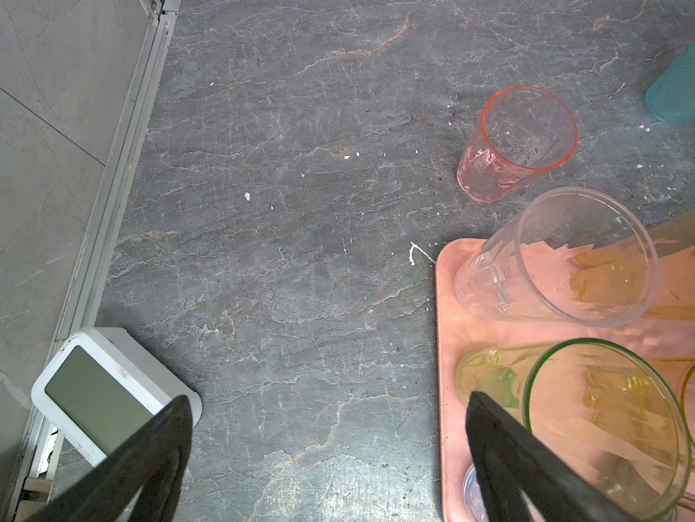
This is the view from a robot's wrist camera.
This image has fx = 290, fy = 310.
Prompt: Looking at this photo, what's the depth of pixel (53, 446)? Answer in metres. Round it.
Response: 0.30 metres

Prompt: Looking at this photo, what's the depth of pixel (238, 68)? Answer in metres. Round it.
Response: 0.39 metres

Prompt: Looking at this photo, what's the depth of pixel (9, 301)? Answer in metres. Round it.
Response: 0.30 metres

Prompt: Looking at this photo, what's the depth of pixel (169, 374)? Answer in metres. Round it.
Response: 0.29 metres

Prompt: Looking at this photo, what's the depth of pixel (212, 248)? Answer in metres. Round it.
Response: 0.33 metres

